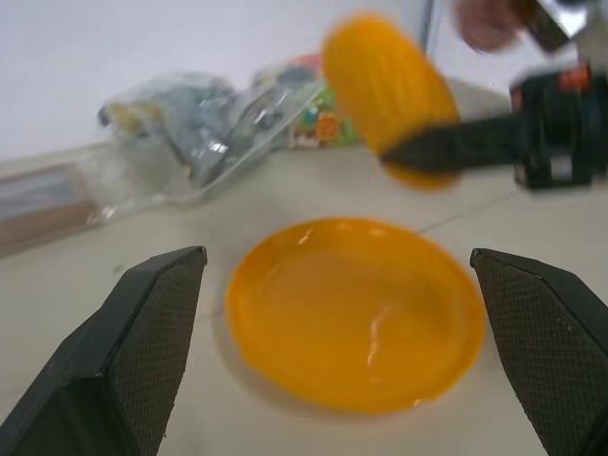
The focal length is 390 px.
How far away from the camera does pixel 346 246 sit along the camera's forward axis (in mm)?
398

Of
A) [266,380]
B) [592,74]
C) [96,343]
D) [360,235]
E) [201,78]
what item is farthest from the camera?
[201,78]

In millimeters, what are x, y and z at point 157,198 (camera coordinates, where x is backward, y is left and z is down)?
(-468, 175, -35)

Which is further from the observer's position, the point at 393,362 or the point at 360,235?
the point at 360,235

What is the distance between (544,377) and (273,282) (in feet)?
0.955

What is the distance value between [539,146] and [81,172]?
0.528m

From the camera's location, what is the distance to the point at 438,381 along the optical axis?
26.6 centimetres

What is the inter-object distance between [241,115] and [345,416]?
0.352m

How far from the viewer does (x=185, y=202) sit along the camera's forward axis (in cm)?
46.9

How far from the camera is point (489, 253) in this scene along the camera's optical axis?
0.094m

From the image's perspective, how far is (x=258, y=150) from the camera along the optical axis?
48.5cm

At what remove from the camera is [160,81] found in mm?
559

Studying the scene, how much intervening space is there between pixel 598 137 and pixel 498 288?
11.3cm

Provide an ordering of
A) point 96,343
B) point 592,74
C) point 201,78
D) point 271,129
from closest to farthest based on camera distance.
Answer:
point 96,343 < point 592,74 < point 271,129 < point 201,78

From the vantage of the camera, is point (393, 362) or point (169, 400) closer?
point (169, 400)

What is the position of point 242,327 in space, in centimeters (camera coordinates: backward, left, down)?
(-30.0, 4.6, 7.6)

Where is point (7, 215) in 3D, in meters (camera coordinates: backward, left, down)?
(-0.419, 0.319, -0.014)

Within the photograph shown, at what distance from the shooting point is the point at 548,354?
0.071 m

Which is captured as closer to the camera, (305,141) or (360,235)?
(360,235)

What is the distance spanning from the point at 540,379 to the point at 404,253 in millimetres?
315

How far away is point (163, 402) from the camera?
0.236ft

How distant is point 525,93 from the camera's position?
17.1cm

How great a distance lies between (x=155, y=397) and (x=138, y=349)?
0.011m
